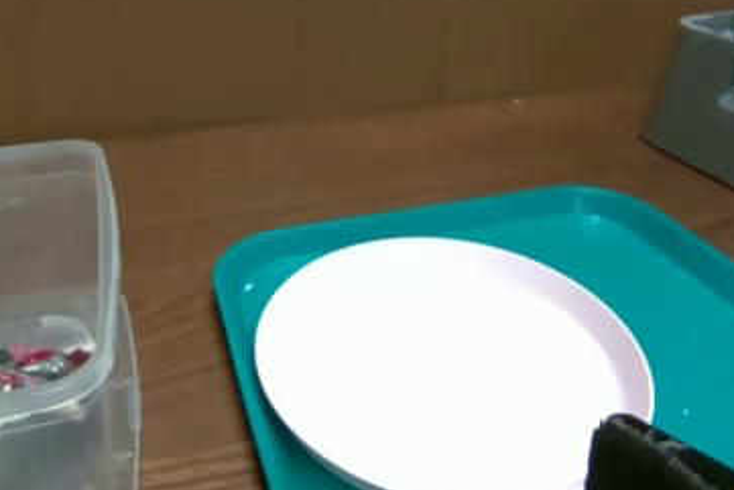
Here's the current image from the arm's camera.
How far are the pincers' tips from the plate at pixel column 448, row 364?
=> 26.2 centimetres.
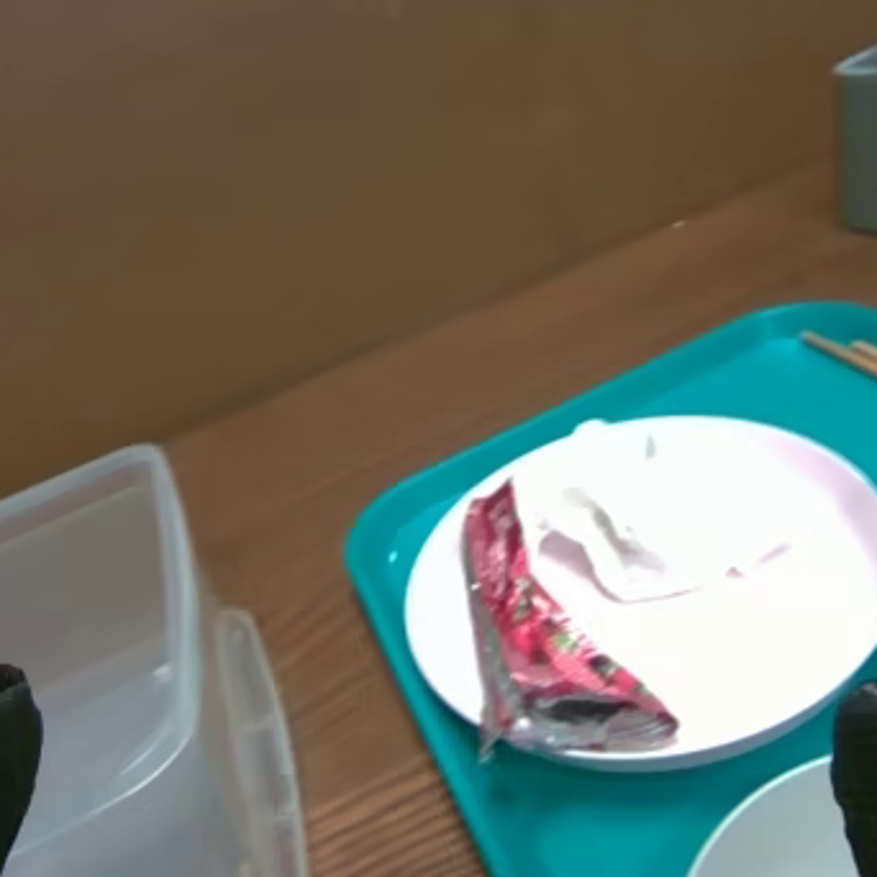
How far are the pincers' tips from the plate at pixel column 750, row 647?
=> 23.1 centimetres.
